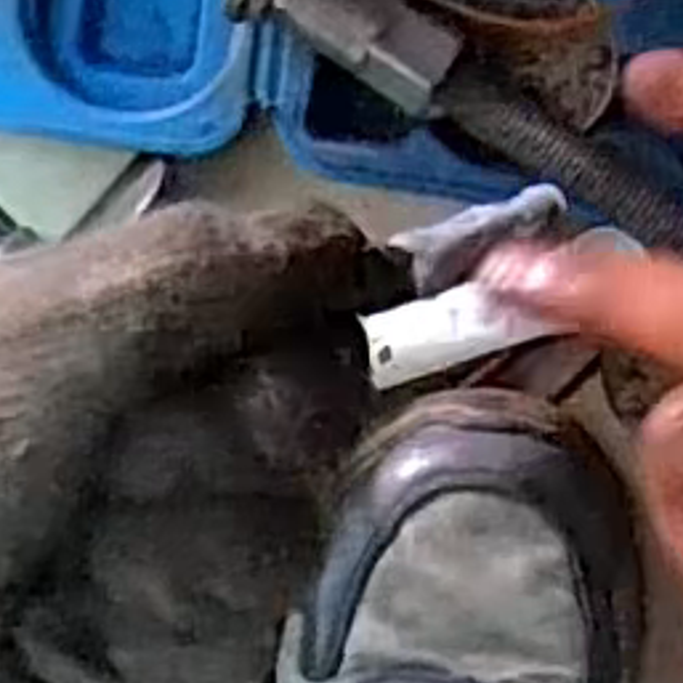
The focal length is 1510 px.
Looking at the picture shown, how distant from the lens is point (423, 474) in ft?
1.263

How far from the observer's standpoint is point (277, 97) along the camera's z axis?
0.384 metres

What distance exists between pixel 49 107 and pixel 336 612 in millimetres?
151

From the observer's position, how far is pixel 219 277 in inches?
9.66

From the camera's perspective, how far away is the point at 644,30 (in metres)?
0.367

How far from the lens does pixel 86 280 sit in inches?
9.53

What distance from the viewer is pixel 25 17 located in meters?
0.401

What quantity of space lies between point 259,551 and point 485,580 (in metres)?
0.131

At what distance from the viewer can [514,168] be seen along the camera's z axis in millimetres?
375

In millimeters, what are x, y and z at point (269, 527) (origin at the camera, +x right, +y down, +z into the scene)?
(-12, 31, 258)

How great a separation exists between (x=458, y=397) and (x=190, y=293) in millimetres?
160

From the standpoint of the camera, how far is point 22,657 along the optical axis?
253 mm

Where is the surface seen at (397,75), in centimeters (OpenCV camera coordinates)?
(1.3, -6.3, 35.7)

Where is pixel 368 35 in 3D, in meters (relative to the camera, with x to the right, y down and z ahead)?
(0.006, -0.072, 0.355)

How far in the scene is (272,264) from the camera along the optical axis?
0.249m
